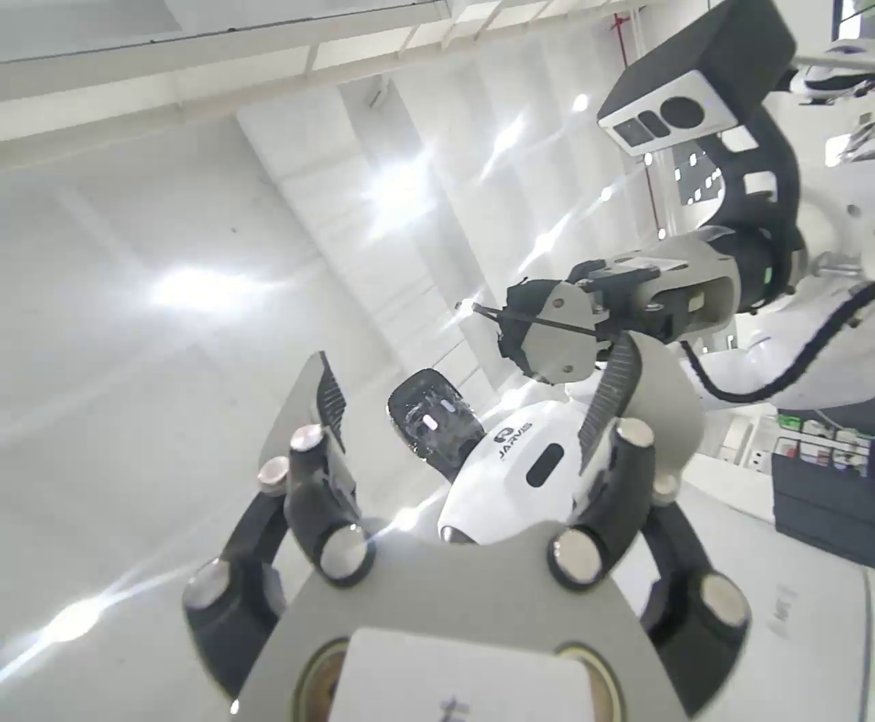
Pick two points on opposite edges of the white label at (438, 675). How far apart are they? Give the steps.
Actual span ≈ 3.6 cm
Endpoints: (341, 675), (587, 675)
Apparent span = 587 − 341 = 246 px
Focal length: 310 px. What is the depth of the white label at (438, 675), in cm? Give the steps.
Distance from the camera = focal length × actual span / apparent span = 310 × 3.6 / 246 = 4.5 cm
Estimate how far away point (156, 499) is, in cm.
263.6
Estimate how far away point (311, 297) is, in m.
3.876
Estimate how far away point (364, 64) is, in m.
4.072
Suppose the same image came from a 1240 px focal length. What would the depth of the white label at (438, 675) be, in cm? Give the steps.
Distance from the camera = focal length × actual span / apparent span = 1240 × 3.6 / 246 = 18.1 cm
